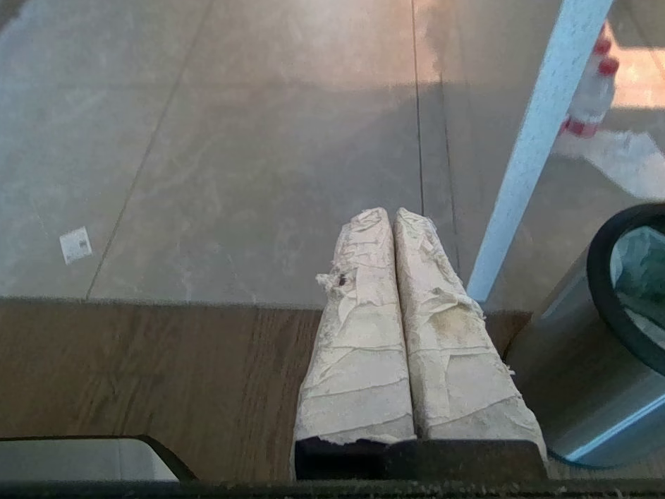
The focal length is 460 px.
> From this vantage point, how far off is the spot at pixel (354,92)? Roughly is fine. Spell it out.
one hundred fifteen centimetres
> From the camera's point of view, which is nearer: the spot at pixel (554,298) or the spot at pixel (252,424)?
the spot at pixel (554,298)
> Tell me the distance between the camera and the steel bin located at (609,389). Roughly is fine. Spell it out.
forty-seven centimetres
